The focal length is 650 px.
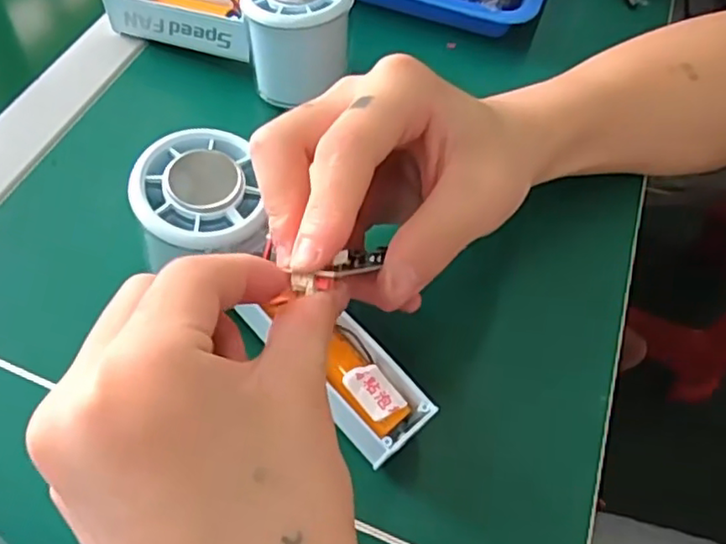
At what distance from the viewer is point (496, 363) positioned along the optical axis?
0.29 metres

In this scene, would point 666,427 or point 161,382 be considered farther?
point 666,427

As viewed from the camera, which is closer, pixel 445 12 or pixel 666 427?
pixel 445 12

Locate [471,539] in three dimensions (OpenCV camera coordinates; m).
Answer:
(0.039, 0.100, 0.248)

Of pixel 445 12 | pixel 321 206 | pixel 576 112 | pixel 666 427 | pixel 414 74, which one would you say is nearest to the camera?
pixel 321 206

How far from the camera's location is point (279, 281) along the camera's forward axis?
201 mm

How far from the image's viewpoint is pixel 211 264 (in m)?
0.17

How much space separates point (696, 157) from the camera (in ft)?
1.20

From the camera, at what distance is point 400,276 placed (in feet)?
0.72

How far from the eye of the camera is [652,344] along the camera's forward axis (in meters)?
1.02

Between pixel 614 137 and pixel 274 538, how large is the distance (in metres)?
0.26

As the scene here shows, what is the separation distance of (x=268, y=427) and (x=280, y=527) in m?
0.02

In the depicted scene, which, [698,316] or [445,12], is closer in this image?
[445,12]

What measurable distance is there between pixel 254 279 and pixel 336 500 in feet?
0.22

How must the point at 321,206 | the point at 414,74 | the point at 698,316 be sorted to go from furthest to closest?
the point at 698,316 → the point at 414,74 → the point at 321,206

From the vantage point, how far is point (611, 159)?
1.091 feet

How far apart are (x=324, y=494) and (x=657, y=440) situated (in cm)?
114.7

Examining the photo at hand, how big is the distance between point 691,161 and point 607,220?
60 mm

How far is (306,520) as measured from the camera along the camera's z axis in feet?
0.51

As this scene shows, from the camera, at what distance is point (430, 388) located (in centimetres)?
27.6

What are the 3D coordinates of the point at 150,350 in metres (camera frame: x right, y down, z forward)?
(-0.049, 0.018, 0.144)

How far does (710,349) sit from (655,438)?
0.745ft

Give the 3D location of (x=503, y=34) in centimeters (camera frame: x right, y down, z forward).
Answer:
(8.4, -14.7, 40.9)
